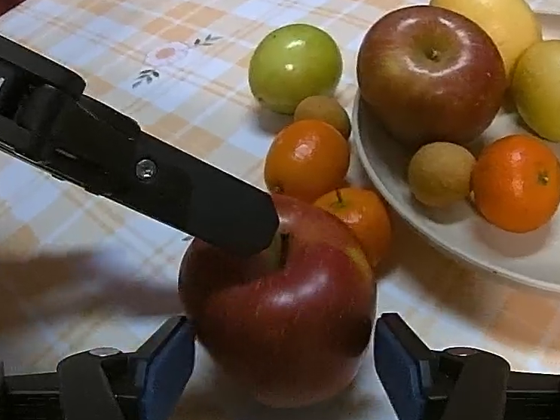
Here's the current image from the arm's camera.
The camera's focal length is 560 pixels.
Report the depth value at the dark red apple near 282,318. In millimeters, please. It's about 128 millimeters away.
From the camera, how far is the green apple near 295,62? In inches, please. About 10.6 inches.
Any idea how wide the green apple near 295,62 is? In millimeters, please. It measures about 48 millimeters.
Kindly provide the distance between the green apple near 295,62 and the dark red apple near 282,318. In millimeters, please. 168 millimeters
